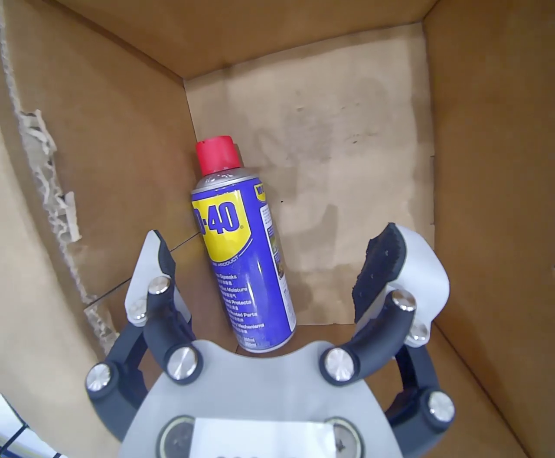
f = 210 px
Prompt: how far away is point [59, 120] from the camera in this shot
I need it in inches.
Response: 3.4 inches.

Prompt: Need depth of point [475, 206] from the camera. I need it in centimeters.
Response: 13.6 centimeters.

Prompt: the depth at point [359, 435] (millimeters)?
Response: 44 millimeters.

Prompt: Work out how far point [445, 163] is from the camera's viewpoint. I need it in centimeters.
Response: 15.9 centimeters.

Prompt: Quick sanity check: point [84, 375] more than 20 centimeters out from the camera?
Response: No.

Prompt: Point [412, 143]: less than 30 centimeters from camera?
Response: Yes.

